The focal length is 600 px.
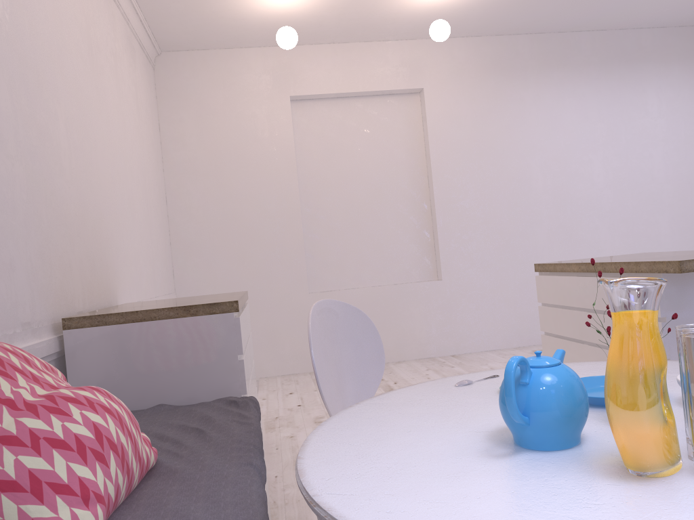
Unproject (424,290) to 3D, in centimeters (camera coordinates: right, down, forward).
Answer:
(71, 28, 551)

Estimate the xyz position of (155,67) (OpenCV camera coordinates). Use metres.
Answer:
(-1.67, -1.68, 5.23)

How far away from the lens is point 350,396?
1864mm

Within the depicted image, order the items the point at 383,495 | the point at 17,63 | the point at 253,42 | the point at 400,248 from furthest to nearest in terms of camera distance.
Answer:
1. the point at 400,248
2. the point at 253,42
3. the point at 17,63
4. the point at 383,495

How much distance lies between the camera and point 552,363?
948 mm

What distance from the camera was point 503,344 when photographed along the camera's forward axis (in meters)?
5.59

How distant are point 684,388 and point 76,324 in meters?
2.05

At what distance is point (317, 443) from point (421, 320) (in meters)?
4.48

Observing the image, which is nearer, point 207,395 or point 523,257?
point 207,395

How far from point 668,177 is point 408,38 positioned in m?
2.86

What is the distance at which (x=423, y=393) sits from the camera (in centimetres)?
140

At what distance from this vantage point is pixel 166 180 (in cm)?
523

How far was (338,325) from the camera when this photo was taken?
188cm

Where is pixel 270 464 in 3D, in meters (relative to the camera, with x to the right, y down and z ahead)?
(-0.38, 1.00, 2.94)

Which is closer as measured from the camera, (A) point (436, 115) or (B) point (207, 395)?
(B) point (207, 395)

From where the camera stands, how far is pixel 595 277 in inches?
105

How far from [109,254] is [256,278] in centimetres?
219

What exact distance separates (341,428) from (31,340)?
1371mm

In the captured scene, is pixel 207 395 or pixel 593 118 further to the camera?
pixel 593 118

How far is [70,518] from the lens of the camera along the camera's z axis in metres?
1.01

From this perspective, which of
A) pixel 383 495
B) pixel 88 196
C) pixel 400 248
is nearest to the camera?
pixel 383 495

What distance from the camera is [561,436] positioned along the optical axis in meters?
0.92

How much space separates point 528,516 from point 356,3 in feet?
14.9
